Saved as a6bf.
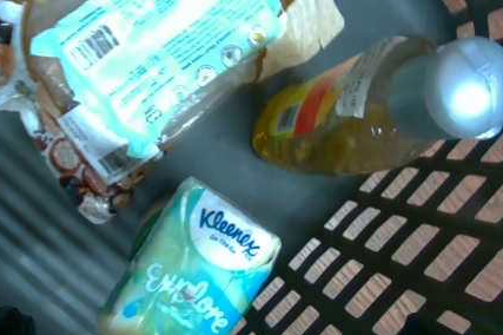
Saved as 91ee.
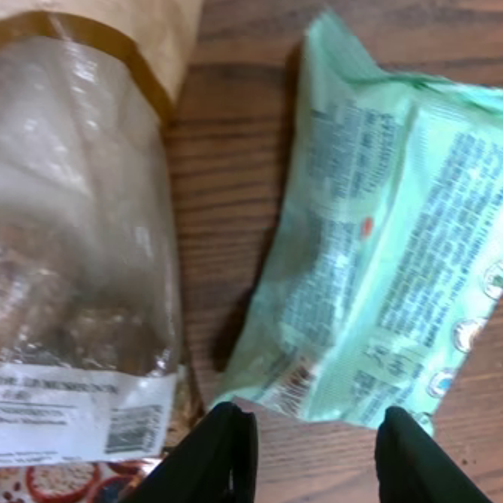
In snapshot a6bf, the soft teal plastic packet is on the left.
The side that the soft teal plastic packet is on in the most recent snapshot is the right.
